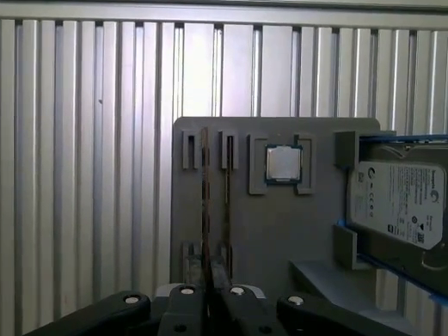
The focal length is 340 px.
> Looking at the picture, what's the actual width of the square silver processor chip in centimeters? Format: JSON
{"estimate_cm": 3.4}
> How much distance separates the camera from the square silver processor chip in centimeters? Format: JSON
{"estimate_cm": 32.2}
